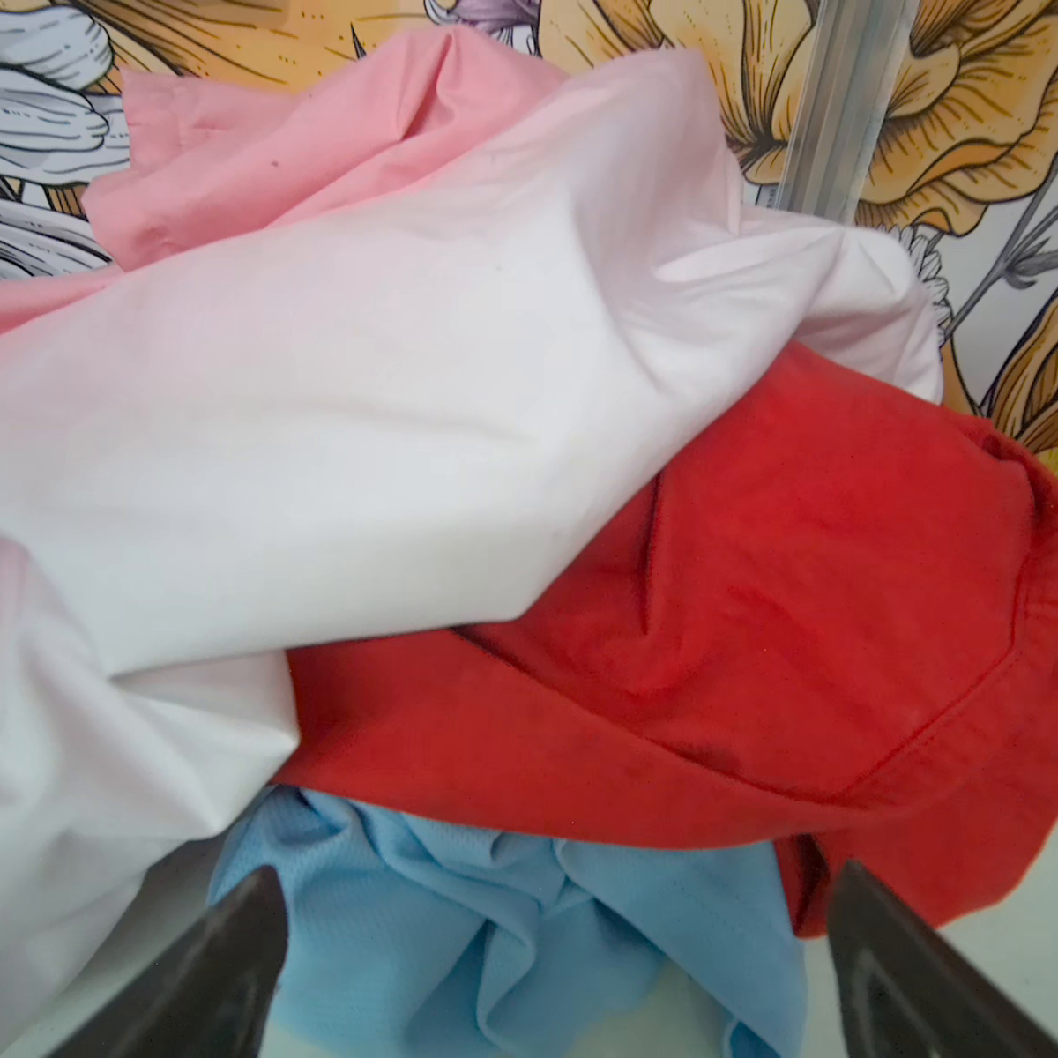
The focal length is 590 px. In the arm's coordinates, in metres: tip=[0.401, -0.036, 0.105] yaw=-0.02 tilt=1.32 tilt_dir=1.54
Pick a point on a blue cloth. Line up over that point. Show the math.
Blue cloth: pixel (469, 942)
Where the gripper would land: (543, 1022)
Gap right in the picture ≈ -0.017 m
Gap up in the picture ≈ 0.012 m
Picture right, in the arm's axes = (cos(yaw), sin(yaw)) = (cos(-0.02), sin(-0.02)) = (1.000, -0.020)
Picture up, in the arm's axes = (-sin(yaw), cos(yaw)) = (0.020, 1.000)
Move = gap right × picture right + gap up × picture up = -0.017 × (1.000, -0.020) + 0.012 × (0.020, 1.000) = (-0.017, 0.012) m
New position = tip + move = (0.401, -0.036) + (-0.017, 0.012) = (0.384, -0.024) m
Distance to move = √((-0.017)² + 0.012²) = 0.021 m
Lined up already (within 0.02 m)? 0.021 ≥ 0.02, so no
